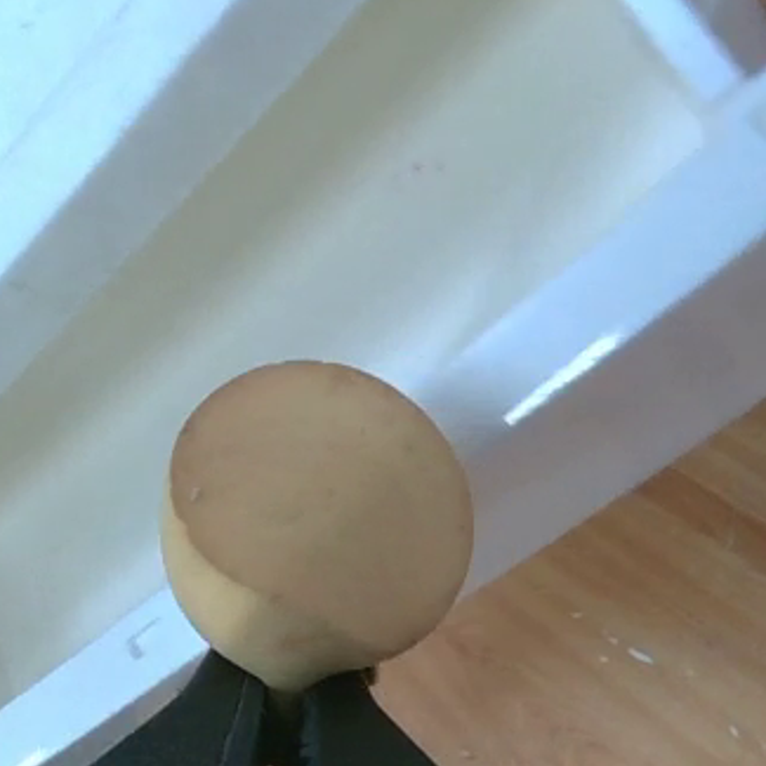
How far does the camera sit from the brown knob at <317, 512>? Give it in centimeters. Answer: 11.6 cm
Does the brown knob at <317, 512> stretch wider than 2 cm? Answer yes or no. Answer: Yes
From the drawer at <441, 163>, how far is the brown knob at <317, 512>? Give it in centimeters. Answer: 12.9 cm
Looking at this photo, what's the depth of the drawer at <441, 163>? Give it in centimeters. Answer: 21.9 cm
